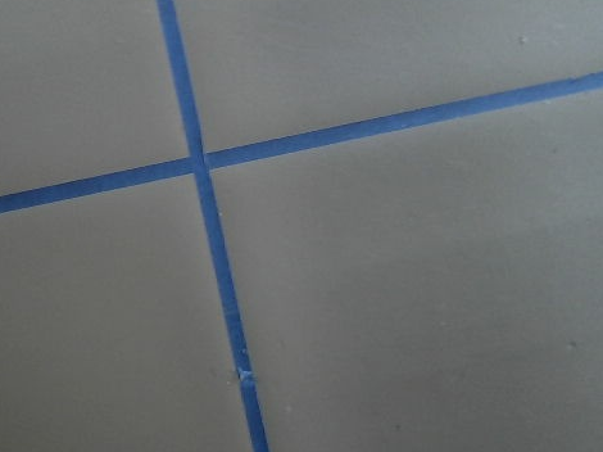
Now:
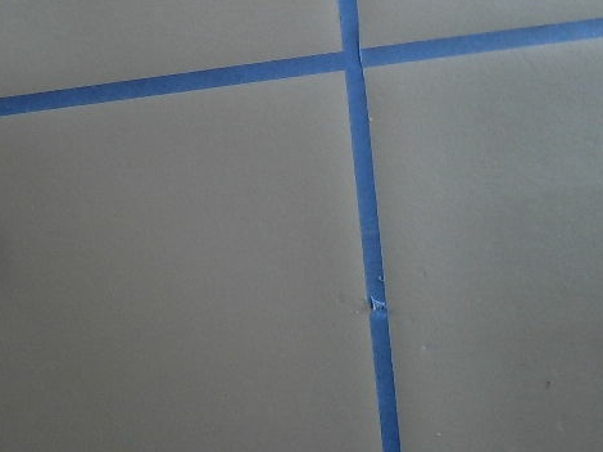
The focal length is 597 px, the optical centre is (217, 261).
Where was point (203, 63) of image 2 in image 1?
[66, 176]
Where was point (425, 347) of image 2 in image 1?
[289, 407]
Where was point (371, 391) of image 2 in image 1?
[247, 450]
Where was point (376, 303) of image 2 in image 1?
[243, 373]
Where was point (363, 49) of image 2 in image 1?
[207, 153]
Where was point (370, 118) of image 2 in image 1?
[220, 213]
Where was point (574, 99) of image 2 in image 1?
[392, 182]
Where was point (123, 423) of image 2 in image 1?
out of view
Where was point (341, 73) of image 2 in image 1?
[190, 176]
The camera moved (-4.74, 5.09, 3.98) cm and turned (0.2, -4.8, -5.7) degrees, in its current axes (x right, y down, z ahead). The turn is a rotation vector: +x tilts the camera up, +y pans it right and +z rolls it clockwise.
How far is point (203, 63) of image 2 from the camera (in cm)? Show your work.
In image 1: (66, 176)
Lens distortion: small
Without the rotation = (66, 176) rotated by (-0.2, 4.8, 5.7) degrees = (127, 168)
Shift in y = 168 - 63 = 105 px
Pixels from centre = 168 - 261 = -93 px
Depth = (focal length · move down - pixels from centre · move ahead) / shift = (597 · 5.09 - (-93) · 3.98) / 105 = (3038.73 - (-370.14)) / 105 = 3408.87 / 105 = 32.5 cm
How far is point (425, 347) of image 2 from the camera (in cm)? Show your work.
In image 1: (289, 407)
Lens distortion: small
Without the rotation = (289, 407) rotated by (-0.2, 4.8, 5.7) degrees = (325, 420)
Shift in x = 325 - 425 = -100 px
Pixels from centre = 325 - 217 = 108 px
Depth = (focal length · move right - pixels from centre · move ahead) / shift = (597 · (-4.74) - 108 · 3.98) / (-100) = (-2829.78 - 429.84) / (-100) = -3259.62 / (-100) = 32.6 cm
